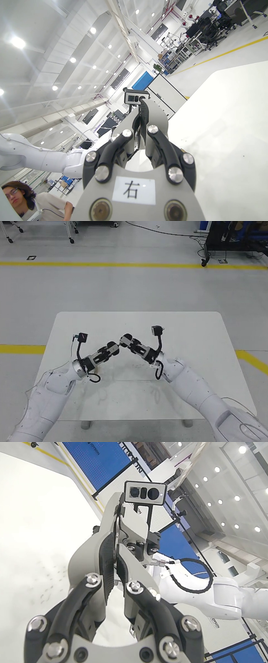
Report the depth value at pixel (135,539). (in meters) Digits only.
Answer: 0.17
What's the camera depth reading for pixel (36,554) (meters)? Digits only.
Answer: 0.28
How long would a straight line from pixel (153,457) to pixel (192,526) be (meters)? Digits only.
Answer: 3.32
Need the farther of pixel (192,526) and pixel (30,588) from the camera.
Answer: pixel (192,526)
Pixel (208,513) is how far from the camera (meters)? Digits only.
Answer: 6.78
